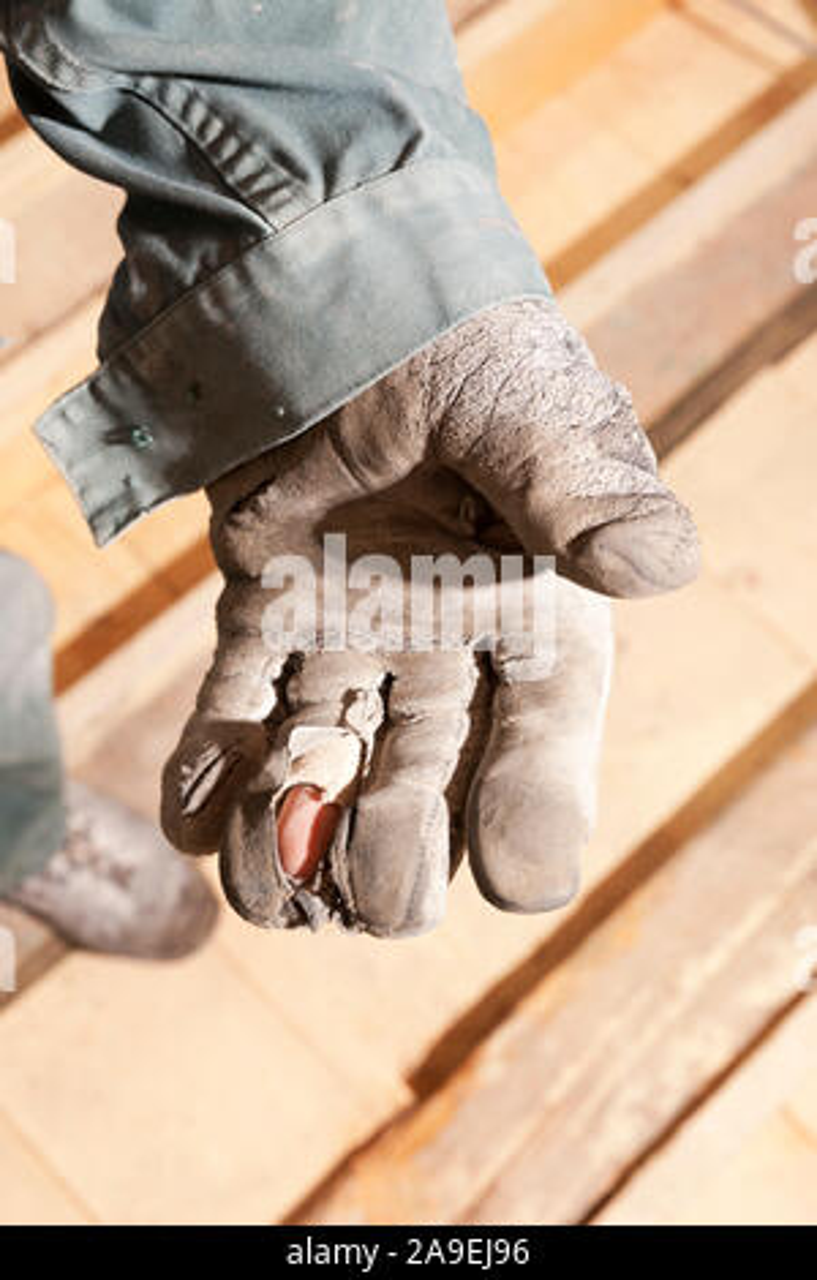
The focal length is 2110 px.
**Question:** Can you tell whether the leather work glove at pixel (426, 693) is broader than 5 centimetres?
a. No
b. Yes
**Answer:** b. Yes

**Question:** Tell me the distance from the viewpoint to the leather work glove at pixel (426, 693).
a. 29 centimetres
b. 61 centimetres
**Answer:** b. 61 centimetres

